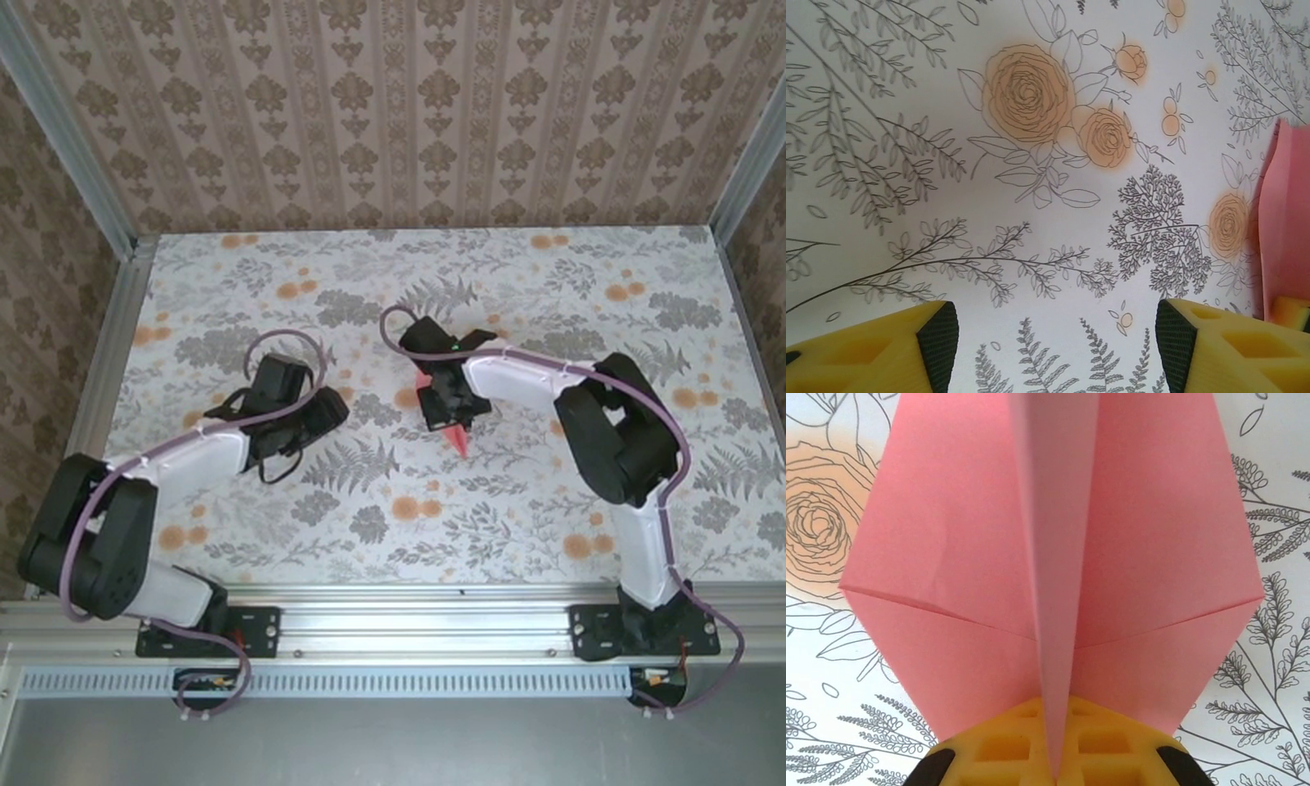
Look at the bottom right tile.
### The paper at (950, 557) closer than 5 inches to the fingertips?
Yes.

